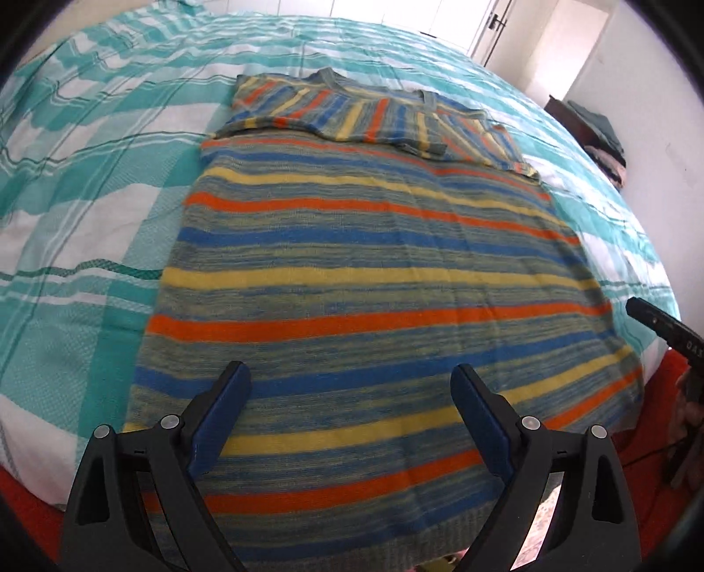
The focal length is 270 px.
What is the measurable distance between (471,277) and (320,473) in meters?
0.14

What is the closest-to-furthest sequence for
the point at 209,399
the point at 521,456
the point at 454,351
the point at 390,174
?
1. the point at 521,456
2. the point at 209,399
3. the point at 454,351
4. the point at 390,174

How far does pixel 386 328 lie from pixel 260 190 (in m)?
0.12

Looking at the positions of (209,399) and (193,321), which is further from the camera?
(193,321)

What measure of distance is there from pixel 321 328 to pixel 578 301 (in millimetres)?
212

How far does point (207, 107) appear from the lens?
22.4cm

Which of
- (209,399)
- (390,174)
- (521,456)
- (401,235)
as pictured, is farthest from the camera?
(390,174)

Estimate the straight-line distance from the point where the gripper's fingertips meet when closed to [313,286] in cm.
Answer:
4.1

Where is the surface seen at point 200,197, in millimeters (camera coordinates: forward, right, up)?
(143, -91, 58)

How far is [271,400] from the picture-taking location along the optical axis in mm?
101

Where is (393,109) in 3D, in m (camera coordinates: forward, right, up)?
(0.277, 0.056, 0.224)

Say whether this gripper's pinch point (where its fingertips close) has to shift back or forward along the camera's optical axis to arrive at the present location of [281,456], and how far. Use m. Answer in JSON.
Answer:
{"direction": "back", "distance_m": 0.041}

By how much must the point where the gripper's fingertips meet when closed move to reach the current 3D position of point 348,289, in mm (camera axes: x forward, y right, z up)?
(3, 0, 36)

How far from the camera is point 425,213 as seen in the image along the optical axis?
0.582 ft

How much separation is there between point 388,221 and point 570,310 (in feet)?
0.53

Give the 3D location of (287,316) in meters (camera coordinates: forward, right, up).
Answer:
(0.121, -0.027, -0.011)

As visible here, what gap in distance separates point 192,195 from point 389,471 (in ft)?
0.60

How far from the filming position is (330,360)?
114 millimetres

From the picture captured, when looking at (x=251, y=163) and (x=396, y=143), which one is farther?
(x=396, y=143)

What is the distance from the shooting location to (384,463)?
0.312ft

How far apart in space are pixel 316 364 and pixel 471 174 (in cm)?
22.8

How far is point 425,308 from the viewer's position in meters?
0.14

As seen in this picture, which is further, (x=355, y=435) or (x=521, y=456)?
(x=355, y=435)

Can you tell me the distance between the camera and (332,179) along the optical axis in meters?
0.18

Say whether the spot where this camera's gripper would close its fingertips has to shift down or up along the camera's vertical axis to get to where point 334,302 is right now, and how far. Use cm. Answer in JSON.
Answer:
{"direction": "up", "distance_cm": 3.0}

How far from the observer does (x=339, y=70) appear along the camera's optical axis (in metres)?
0.34

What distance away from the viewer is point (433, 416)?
109mm
